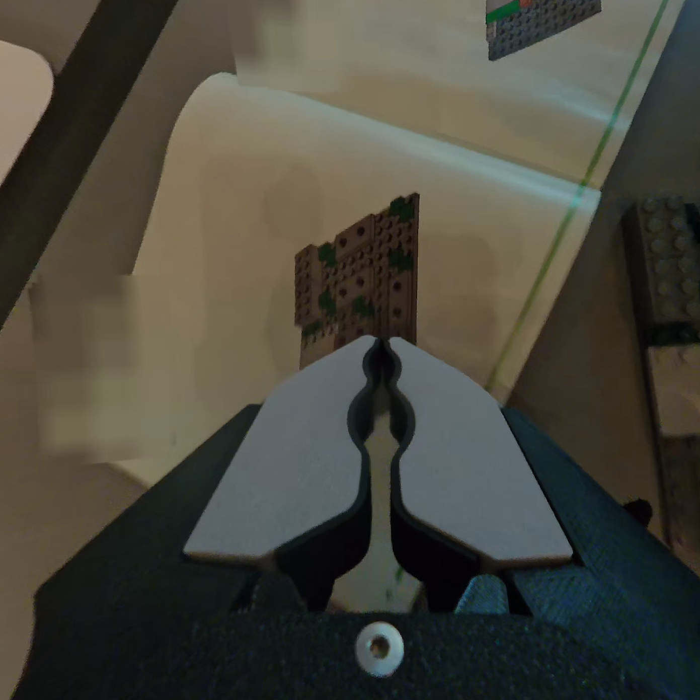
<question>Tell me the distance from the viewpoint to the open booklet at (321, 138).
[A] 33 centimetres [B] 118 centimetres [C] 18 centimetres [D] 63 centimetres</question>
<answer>C</answer>
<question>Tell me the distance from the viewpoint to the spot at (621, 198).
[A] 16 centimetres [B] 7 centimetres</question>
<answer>A</answer>
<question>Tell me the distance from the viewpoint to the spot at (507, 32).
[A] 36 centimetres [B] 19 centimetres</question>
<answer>B</answer>
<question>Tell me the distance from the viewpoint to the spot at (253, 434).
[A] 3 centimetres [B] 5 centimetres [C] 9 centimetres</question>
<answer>C</answer>
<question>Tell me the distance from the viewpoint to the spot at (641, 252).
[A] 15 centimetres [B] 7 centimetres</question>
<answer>A</answer>
